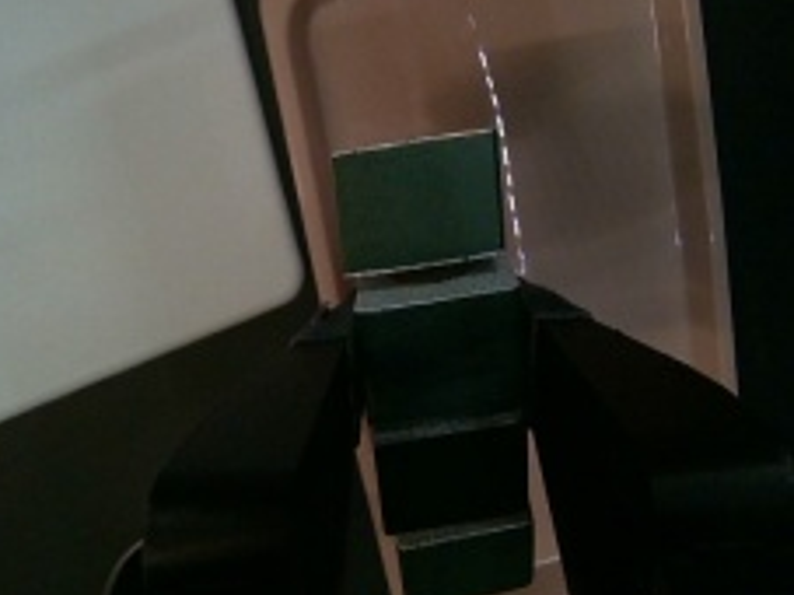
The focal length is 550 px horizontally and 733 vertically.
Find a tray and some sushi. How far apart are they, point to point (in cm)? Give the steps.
Tray: pixel (617, 47), depth ≈ 20.3 cm
Sushi: pixel (428, 211), depth ≈ 11.7 cm
Gap across the image ≈ 8.9 cm
Depth gap = 20.3 - 11.7 = 8.6 cm
Distance = √(gap across the image² + depth gap²) = √(8.9² + 8.6²) = 12.4 cm
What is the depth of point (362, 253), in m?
0.118
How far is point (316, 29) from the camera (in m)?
0.191
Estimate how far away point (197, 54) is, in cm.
18.8
